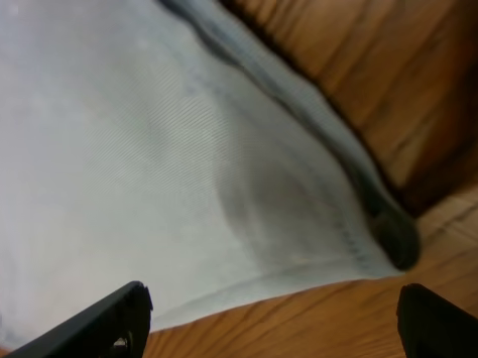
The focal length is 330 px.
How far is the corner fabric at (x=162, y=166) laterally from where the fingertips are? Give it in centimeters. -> About 4.4 cm to the left, I think.
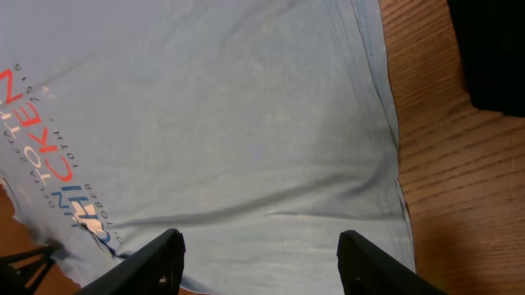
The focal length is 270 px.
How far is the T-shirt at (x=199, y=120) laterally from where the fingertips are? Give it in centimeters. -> About 6.3 cm to the left, I think.
